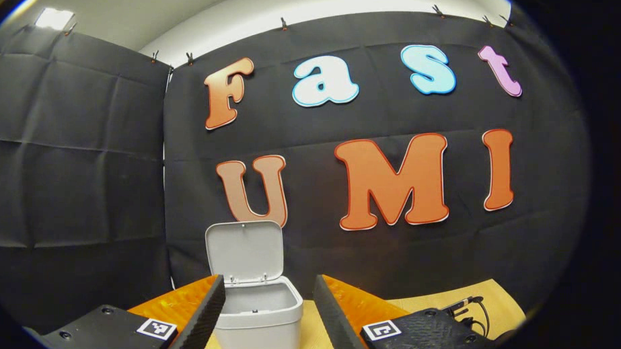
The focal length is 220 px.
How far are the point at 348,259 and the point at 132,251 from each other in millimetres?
921

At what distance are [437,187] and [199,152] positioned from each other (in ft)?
3.46

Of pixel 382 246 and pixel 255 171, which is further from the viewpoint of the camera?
pixel 255 171

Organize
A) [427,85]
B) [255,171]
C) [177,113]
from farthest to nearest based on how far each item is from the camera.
[177,113] > [255,171] > [427,85]

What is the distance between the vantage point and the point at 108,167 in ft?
2.03

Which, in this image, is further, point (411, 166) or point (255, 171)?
point (255, 171)

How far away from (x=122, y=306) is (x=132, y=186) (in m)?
0.67

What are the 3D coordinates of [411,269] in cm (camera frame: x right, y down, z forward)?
(40.1, 40.0, 68.1)

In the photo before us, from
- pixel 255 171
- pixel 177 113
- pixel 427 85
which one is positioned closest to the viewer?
pixel 427 85

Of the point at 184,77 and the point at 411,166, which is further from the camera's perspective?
the point at 184,77

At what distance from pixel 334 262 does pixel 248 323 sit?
17.97 inches

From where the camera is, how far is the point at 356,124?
74.8 cm

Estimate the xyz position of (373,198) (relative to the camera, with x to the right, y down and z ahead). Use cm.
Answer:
(22.0, 9.1, 71.7)

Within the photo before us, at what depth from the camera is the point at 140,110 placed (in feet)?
2.75

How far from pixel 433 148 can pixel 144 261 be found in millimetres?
1303

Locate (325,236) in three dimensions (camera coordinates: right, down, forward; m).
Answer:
(0.063, 0.255, 0.760)

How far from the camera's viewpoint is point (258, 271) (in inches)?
22.66

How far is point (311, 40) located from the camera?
83.5 cm

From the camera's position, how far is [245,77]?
92.6 centimetres

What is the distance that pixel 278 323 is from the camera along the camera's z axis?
37.4cm

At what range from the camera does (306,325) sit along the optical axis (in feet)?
2.06

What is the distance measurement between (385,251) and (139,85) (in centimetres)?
151.3

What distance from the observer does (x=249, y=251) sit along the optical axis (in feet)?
1.87
